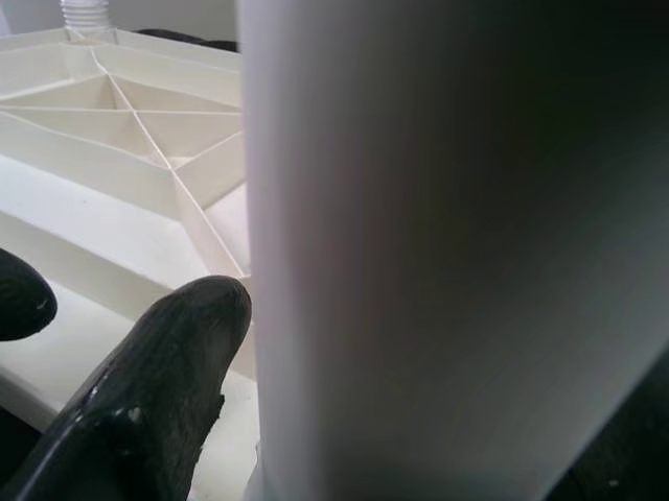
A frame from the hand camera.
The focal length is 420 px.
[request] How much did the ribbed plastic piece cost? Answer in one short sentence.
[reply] I can't tell its price from the photo.
[request] Range to point (x=653, y=24)?
[reply] Around 1.6 in
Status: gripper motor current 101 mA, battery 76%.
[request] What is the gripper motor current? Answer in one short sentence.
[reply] The gripper motor current is 101 mA.
[request] Find the depth of point (x=601, y=102).
[reply] Around 1.7 in
[request] closer to camera: point (x=22, y=185) or the point seen at (x=450, y=251)?
[reply] The point seen at (x=450, y=251)
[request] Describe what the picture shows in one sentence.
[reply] A blurry, pale, smooth object fills much of the view up close, with dark gripper fingers at the lower left and a white ribbed plastic piece behind them.
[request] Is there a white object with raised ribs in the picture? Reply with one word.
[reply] Yes
